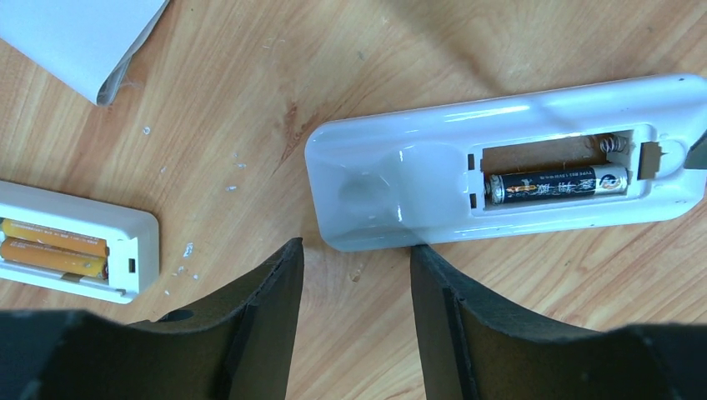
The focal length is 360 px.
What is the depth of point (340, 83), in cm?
13.2
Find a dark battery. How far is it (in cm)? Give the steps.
Location: (597, 179)
Edges: (486, 190), (627, 177)
Size in the image = √((627 - 486)² + (190 - 177)²) = 142 px
Real size ≈ 4.4 cm
Distance from the camera = focal length · real size / size in the image = 360 · 4.4 / 142 = 11.2 cm
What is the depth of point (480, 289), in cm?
9.5
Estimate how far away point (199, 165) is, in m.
0.147
